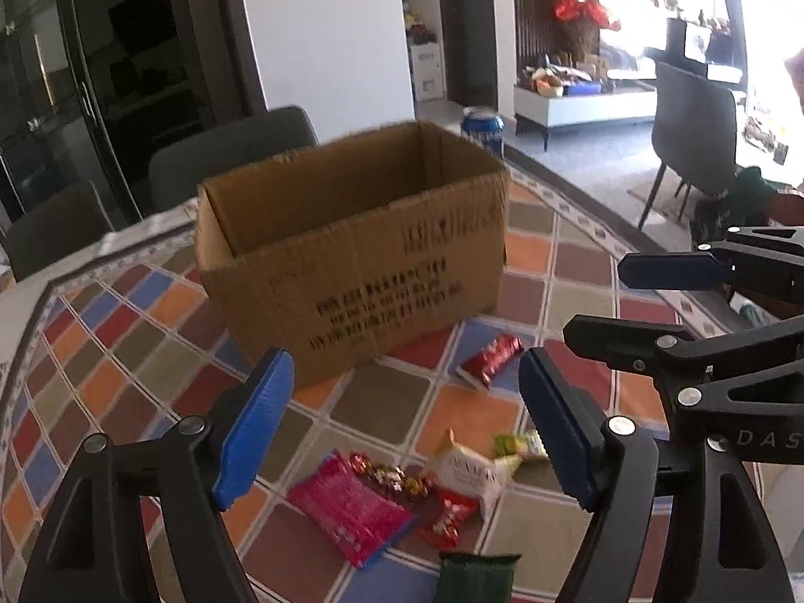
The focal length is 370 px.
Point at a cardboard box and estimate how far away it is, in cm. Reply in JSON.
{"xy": [351, 247], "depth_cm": 23.6}
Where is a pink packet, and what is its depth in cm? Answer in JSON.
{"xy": [358, 518], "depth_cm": 19.8}
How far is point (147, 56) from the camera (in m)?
2.369
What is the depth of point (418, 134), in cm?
36.8
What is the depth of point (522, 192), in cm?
52.0
